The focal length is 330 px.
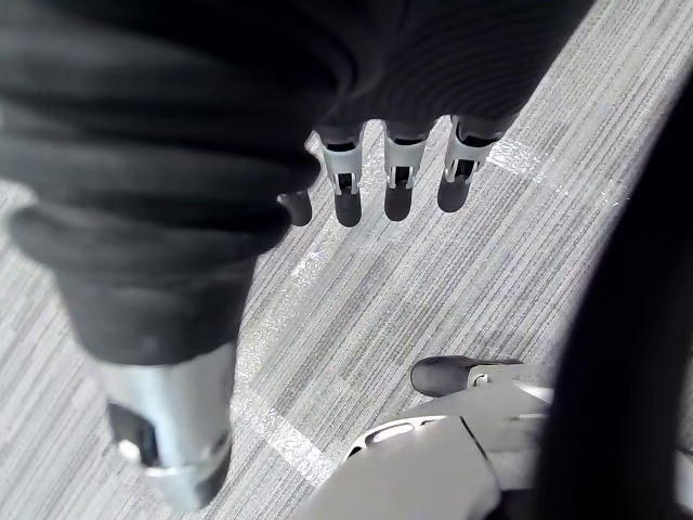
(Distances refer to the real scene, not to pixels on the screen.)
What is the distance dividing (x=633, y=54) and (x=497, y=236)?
1.419 ft

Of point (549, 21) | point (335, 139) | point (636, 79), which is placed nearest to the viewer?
point (549, 21)

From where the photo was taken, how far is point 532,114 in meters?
0.621

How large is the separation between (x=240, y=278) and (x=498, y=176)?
0.663 m

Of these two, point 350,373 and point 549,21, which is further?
point 350,373

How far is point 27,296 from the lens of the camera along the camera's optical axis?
85.4cm

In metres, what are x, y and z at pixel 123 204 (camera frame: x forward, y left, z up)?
(0.048, 0.031, 0.010)

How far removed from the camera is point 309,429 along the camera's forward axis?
0.619 m

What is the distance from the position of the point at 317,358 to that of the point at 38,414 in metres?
0.725

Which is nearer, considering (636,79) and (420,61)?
(420,61)

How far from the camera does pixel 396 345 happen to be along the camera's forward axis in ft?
1.986

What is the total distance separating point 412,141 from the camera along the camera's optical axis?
0.131 metres

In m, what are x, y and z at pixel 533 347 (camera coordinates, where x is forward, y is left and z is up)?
(0.553, -0.331, -0.128)

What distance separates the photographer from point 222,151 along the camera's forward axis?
5.2cm

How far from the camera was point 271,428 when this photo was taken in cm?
63.6

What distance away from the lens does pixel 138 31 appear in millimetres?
39

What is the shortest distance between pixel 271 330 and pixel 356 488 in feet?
1.879

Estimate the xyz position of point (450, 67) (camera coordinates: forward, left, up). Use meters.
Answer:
(0.072, -0.025, 0.045)

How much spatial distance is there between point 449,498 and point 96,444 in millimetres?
883

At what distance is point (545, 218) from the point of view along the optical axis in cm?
58.5

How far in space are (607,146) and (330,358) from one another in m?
0.634

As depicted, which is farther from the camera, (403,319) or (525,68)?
(403,319)

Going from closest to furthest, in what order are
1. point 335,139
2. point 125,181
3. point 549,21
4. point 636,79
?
point 125,181, point 549,21, point 335,139, point 636,79
